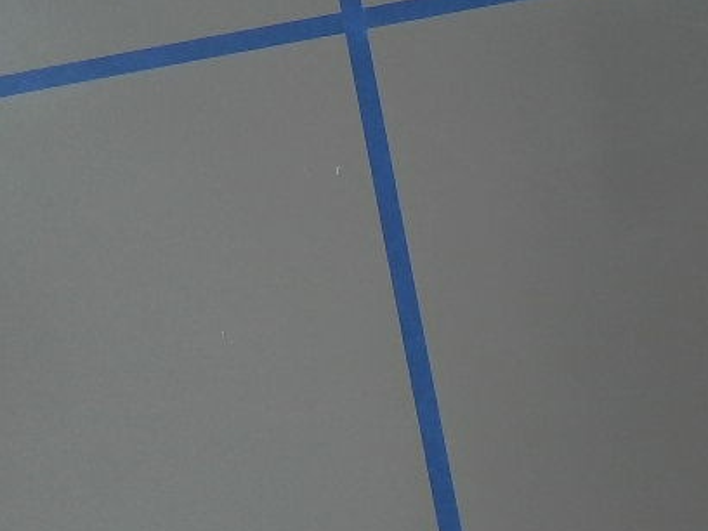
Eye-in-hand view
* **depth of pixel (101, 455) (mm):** 374
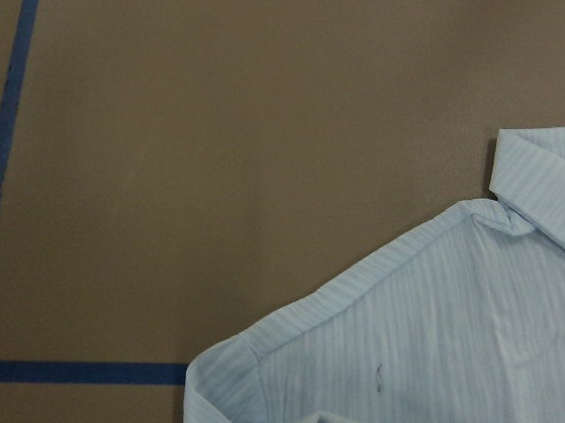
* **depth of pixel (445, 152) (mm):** 271
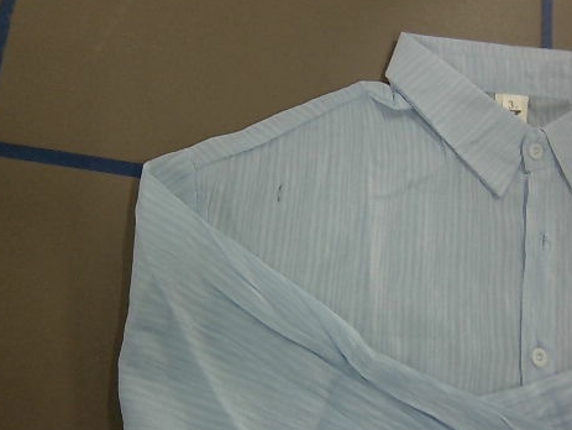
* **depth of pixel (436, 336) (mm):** 392
